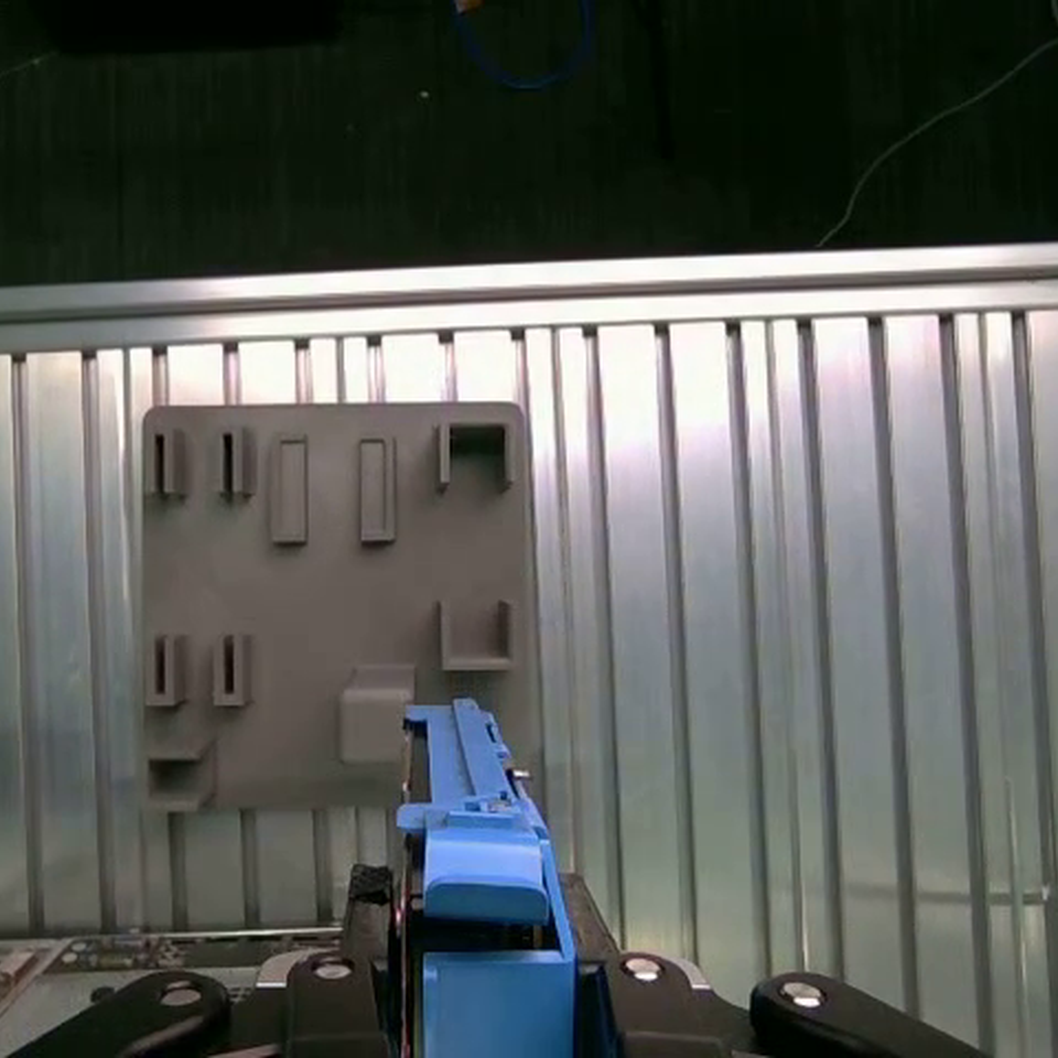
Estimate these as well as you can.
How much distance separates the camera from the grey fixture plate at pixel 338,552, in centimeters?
Approximately 46.7 cm
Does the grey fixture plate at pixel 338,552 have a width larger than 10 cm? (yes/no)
Yes
